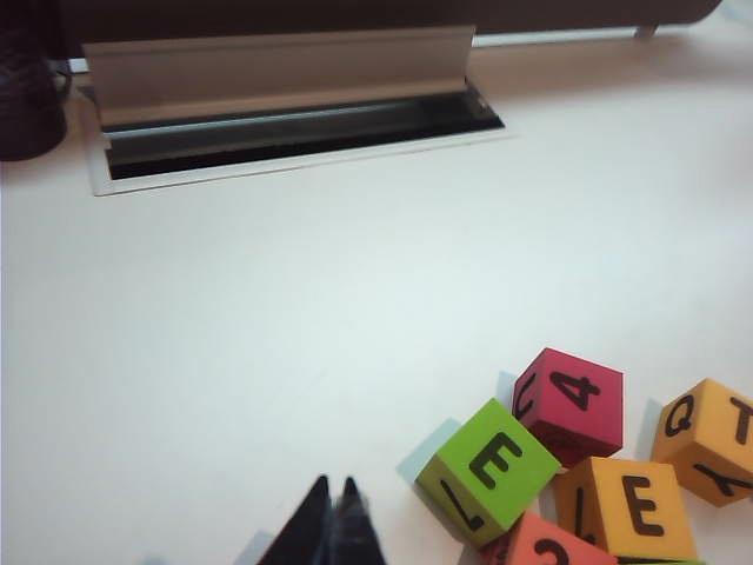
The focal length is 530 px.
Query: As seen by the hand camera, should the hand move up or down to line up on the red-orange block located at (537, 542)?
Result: Down
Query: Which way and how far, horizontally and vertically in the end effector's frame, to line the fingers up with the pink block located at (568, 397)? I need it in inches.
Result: Right by 4.6 inches, down by 5.3 inches
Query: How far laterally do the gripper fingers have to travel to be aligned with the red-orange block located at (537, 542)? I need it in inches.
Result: Right by 3.3 inches
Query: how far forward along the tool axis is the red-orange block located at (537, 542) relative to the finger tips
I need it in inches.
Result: 4.2 inches
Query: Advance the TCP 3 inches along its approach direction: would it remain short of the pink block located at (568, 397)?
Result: Yep
